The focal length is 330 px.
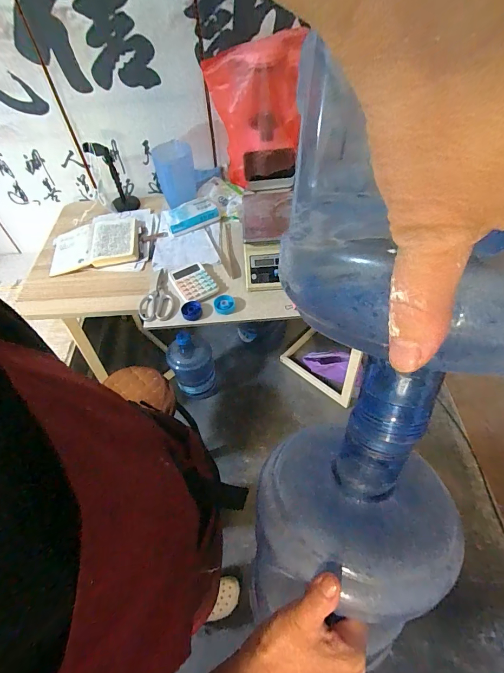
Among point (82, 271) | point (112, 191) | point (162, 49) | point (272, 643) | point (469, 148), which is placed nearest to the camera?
point (469, 148)

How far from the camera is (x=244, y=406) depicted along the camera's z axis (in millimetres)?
1768

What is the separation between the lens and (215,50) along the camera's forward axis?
1207mm

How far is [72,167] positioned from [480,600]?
2230mm

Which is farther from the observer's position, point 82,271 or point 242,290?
point 82,271

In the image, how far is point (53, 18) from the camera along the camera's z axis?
1067mm

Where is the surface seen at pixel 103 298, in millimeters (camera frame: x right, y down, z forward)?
(-454, -110, 1020)

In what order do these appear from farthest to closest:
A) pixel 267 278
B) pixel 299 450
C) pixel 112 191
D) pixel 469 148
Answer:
pixel 112 191 > pixel 267 278 > pixel 299 450 > pixel 469 148

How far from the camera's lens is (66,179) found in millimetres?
1432

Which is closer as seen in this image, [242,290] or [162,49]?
[242,290]

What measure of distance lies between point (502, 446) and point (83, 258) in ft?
6.126

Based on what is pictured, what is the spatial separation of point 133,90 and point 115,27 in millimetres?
162

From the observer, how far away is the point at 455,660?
101.7 cm

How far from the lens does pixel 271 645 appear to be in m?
0.263

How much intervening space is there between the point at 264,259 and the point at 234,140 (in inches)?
22.17

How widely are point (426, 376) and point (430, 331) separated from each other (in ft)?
0.404

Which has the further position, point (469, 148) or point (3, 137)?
point (3, 137)

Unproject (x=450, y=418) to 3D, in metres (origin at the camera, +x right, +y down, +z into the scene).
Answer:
(0.903, 0.382, 1.529)

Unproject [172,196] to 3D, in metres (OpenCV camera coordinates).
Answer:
(-0.350, -0.598, 1.504)

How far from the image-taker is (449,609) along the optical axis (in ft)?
3.659

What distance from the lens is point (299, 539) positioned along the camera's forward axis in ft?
0.884

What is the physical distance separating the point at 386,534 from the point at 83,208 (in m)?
1.488

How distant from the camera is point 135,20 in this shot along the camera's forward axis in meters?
1.124
